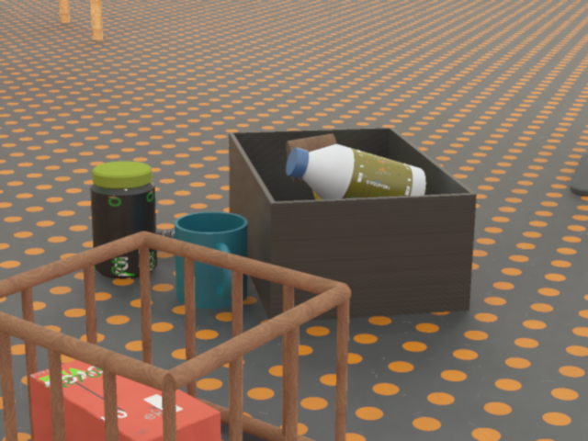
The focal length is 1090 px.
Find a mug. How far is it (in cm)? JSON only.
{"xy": [207, 275], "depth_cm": 106.6}
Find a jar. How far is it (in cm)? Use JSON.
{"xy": [122, 213], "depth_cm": 112.5}
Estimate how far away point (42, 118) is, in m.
1.914
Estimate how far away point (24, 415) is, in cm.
85.9
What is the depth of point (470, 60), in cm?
259.4
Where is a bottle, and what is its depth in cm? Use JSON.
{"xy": [354, 174], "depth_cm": 110.8}
